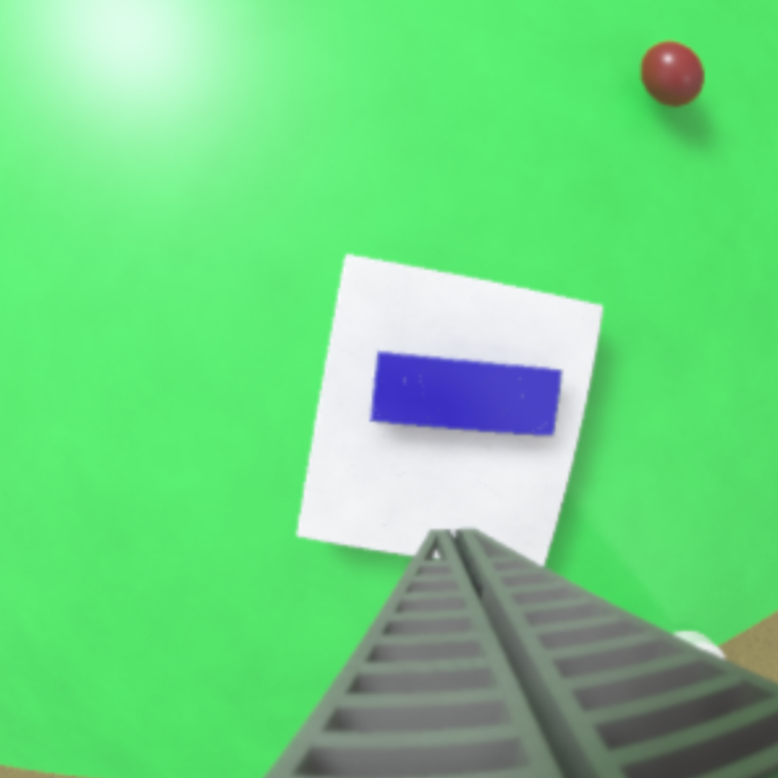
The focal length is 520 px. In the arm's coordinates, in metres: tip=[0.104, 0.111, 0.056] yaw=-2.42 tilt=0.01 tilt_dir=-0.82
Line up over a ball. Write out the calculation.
Ball: pixel (671, 74)
Going straight down, the gripper lands at: (416, 443)
Error right in the picture ≈ 0.143 m
Error up in the picture ≈ 0.191 m
Picture right, in the arm's axes = (cos(yaw), sin(yaw)) = (cos(-2.42), sin(-2.42)) = (-0.751, -0.661)
Picture up, in the arm's axes = (-sin(yaw), cos(yaw)) = (0.661, -0.751)
Move = error right × picture right + error up × picture up = 0.143 × (-0.751, -0.661) + 0.191 × (0.661, -0.751) = (0.019, -0.238) m
Target = tip + move = (0.104, 0.111) + (0.019, -0.238) = (0.123, -0.127) m
Distance to move = √(0.019² + (-0.238)²) = 0.239 m
Already lined up (within 0.02 m)? 0.239 ≥ 0.02, so no
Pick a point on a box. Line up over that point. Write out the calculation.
Box: pixel (433, 467)
Going straight down, the gripper lands at: (416, 443)
Error right in the picture ≈ 0.008 m
Error up in the picture ≈ -0.012 m
Picture right, in the arm's axes = (cos(yaw), sin(yaw)) = (cos(-2.42), sin(-2.42)) = (-0.751, -0.661)
Picture up, in the arm's axes = (-sin(yaw), cos(yaw)) = (0.661, -0.751)
Move = error right × picture right + error up × picture up = 0.008 × (-0.751, -0.661) + (-0.012) × (0.661, -0.751) = (-0.014, 0.004) m
Target = tip + move = (0.104, 0.111) + (-0.014, 0.004) = (0.090, 0.115) m
Distance to move = √((-0.014)² + 0.004²) = 0.015 m
Already lined up (within 0.02 m)? 0.015 < 0.02, so yes
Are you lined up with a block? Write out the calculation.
Block: pixel (464, 394)
Going straight down, the gripper lands at: (416, 443)
Error right in the picture ≈ 0.019 m
Error up in the picture ≈ 0.025 m
Picture right, in the arm's axes = (cos(yaw), sin(yaw)) = (cos(-2.42), sin(-2.42)) = (-0.751, -0.661)
Picture up, in the arm's axes = (-sin(yaw), cos(yaw)) = (0.661, -0.751)
Move = error right × picture right + error up × picture up = 0.019 × (-0.751, -0.661) + 0.025 × (0.661, -0.751) = (0.002, -0.031) m
Target = tip + move = (0.104, 0.111) + (0.002, -0.031) = (0.106, 0.080) m
Distance to move = √(0.002² + (-0.031)²) = 0.031 m
Lined up (within 0.02 m)? 0.031 ≥ 0.02, so no
